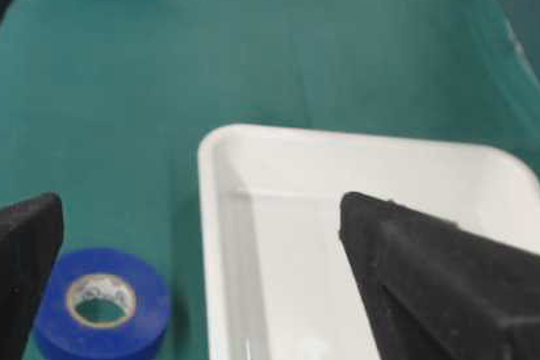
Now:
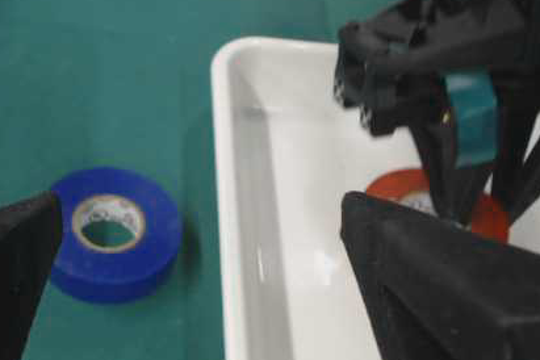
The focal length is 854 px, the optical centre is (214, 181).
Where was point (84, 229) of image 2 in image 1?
[77, 306]
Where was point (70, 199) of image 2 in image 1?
[65, 279]
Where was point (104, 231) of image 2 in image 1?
[96, 309]
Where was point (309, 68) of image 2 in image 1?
[290, 153]
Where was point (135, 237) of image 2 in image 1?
[126, 313]
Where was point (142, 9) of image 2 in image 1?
[133, 101]
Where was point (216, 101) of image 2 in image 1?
[202, 184]
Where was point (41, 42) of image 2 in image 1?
[37, 132]
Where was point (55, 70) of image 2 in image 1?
[51, 158]
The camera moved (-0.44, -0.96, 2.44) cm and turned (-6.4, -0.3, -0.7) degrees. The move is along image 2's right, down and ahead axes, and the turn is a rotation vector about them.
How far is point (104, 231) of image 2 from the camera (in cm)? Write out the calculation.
Match in image 1: (96, 309)
Lens distortion: small
Without the rotation = (96, 309) rotated by (6.4, 0.3, 0.7) degrees = (101, 211)
Shift in y = 211 - 231 = -20 px
Pixels from centre = 211 - 181 = 30 px
Depth = (focal length · move down - pixels from centre · move ahead) / shift = (854 · (-0.96) - 30 · 2.44) / (-20) = (-819.84 - 73.2) / (-20) = -893.04 / (-20) = 44.7 cm
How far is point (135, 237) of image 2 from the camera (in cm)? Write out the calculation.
Match in image 1: (126, 313)
Lens distortion: small
Without the rotation = (126, 313) rotated by (6.4, 0.3, 0.7) degrees = (130, 216)
Shift in y = 216 - 237 = -21 px
Pixels from centre = 216 - 181 = 35 px
Depth = (focal length · move down - pixels from centre · move ahead) / shift = (854 · (-0.96) - 35 · 2.44) / (-21) = (-819.84 - 85.4) / (-21) = -905.24 / (-21) = 43.1 cm
